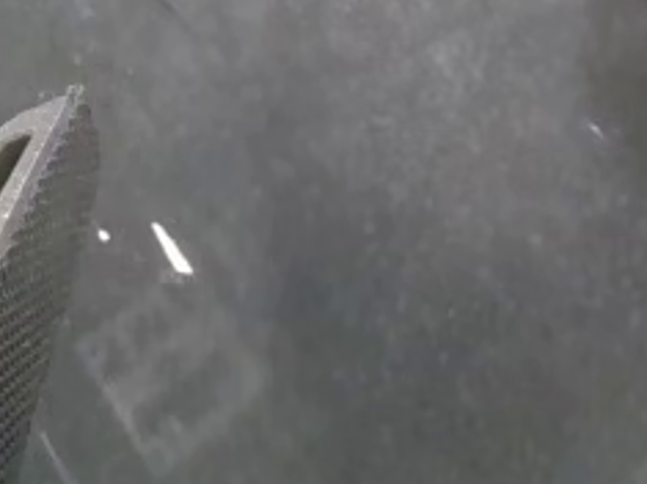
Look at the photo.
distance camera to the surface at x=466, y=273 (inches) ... 10.4
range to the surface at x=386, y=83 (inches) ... 11.0
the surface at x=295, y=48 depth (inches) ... 11.4
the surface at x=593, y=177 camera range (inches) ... 10.4
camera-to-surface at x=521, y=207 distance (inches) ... 10.4
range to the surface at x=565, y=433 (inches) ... 9.9
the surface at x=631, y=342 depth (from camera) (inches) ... 9.9
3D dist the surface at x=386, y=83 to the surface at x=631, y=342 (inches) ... 4.2
